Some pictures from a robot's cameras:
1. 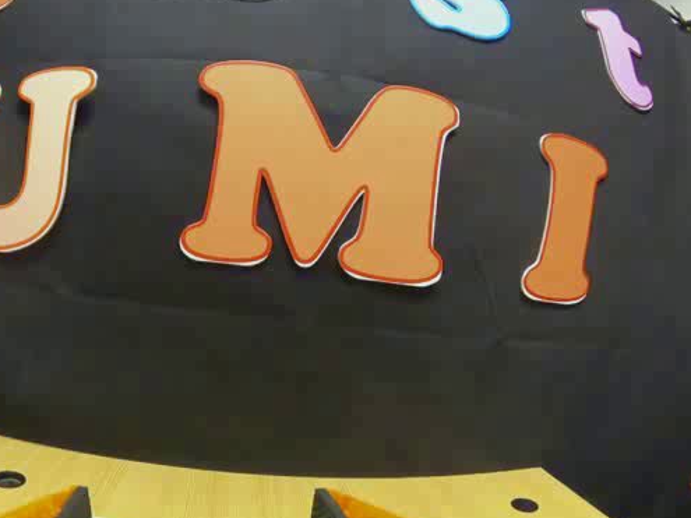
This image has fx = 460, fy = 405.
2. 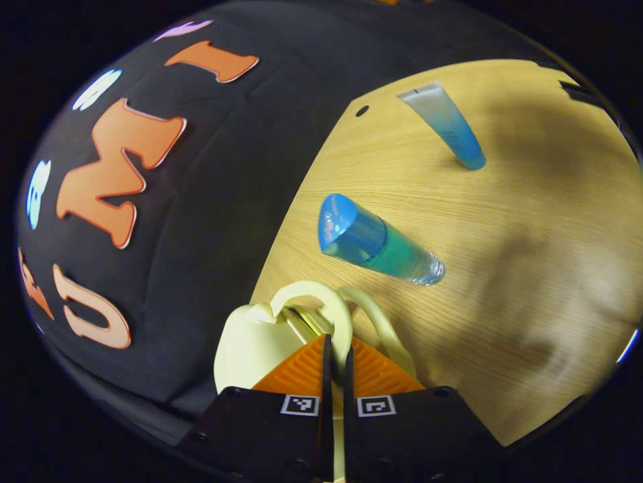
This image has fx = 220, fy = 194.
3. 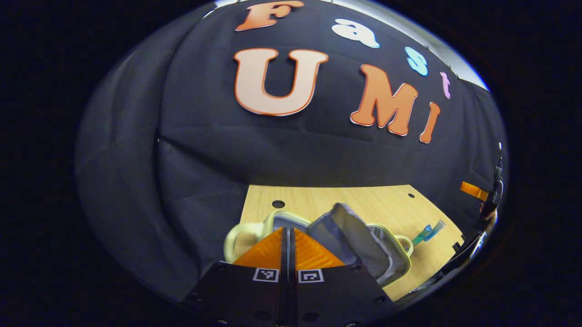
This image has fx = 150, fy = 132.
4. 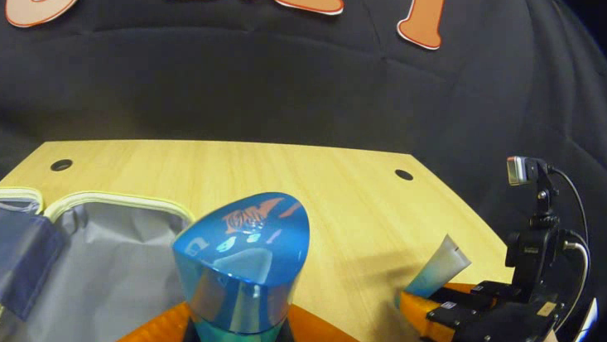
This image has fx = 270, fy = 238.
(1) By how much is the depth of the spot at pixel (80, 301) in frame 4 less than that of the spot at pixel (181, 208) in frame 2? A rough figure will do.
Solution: 0.28 m.
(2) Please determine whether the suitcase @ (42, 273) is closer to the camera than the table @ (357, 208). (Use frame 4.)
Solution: Yes.
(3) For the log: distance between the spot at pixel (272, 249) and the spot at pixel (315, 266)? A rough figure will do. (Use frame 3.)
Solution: 0.04 m.
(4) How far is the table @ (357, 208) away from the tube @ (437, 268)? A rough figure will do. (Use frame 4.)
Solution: 0.30 m.
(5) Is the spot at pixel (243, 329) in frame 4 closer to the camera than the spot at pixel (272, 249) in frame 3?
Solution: Yes.
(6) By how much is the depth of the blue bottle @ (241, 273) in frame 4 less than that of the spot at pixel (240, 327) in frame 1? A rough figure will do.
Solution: 0.47 m.
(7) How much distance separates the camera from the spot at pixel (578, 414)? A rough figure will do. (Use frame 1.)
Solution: 0.63 m.
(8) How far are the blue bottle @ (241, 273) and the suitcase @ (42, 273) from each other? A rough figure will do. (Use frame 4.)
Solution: 0.32 m.
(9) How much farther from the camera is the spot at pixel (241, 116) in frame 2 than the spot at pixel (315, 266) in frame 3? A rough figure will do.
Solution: 0.38 m.
